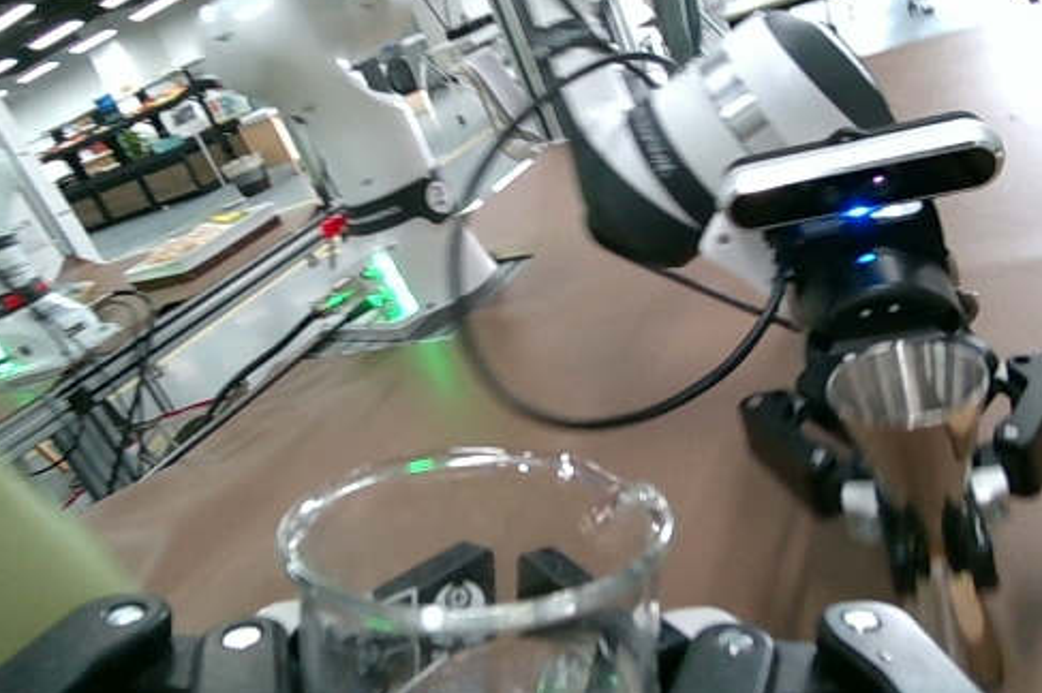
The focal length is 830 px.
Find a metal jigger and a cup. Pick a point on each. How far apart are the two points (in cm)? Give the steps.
Metal jigger: at (910, 398), depth ≈ 26.1 cm
Cup: at (482, 619), depth ≈ 10.3 cm
Offset in the image plane ≈ 11.9 cm
Depth offset = 26.1 - 10.3 = 15.8 cm
Total distance = √(offset in the image plane² + depth offset²) = √(11.9² + 15.8²) = 19.8 cm
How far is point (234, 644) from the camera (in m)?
0.11
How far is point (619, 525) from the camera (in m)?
0.14
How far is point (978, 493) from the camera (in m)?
0.28
